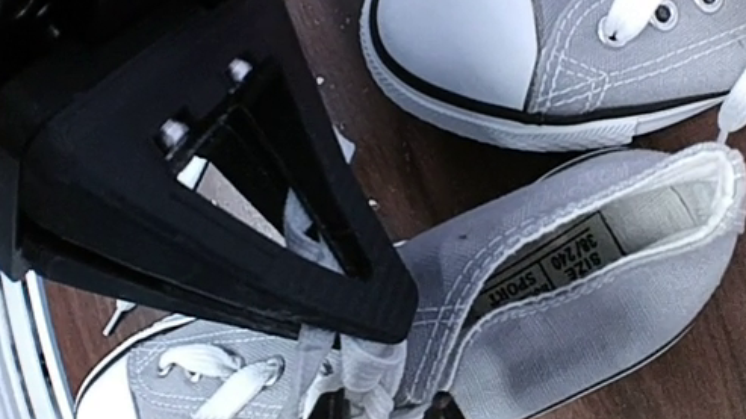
### If the grey sneaker located at [189, 406] were pushed a little toward the right edge of the frame, would it get farther from the centre?
no

### If someone said the camera shows the grey sneaker located at [189, 406] on the gripper's right, would you disagree or agree?
disagree

